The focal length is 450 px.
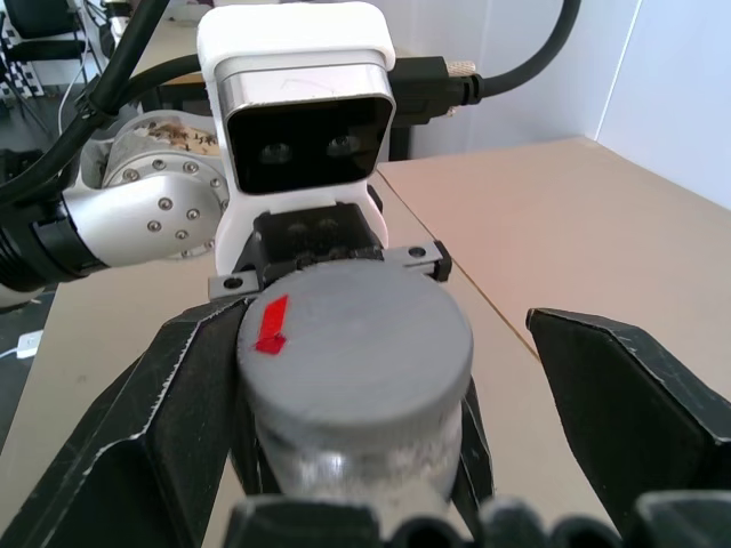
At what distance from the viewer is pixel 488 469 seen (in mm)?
102

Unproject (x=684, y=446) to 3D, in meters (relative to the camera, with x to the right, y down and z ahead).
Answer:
(0.043, 0.023, 0.060)

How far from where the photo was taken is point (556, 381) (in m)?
0.09

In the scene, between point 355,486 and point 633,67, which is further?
point 633,67

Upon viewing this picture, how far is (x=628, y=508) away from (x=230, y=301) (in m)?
0.08

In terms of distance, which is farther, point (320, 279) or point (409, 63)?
point (409, 63)

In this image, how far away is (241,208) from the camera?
14.9cm

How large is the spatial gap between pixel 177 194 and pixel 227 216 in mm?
47

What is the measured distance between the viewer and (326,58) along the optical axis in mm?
105

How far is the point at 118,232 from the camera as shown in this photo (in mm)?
191

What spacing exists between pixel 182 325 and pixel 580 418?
0.07 meters

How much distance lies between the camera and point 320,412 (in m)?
0.07

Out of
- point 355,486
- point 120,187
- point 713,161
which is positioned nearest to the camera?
point 355,486

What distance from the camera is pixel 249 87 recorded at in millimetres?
101

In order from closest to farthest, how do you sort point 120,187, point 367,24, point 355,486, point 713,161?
point 355,486 → point 367,24 → point 120,187 → point 713,161

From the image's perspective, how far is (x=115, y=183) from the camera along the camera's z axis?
185mm

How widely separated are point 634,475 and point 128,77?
148 millimetres

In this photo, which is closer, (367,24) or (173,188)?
(367,24)

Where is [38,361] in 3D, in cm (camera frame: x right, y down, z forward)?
(-25.2, 6.8, 34.8)

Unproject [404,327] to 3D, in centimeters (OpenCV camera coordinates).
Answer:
(0.8, 1.0, 8.9)

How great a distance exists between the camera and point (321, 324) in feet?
0.29

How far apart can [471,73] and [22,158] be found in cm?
18.4

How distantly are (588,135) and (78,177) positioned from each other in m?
0.83
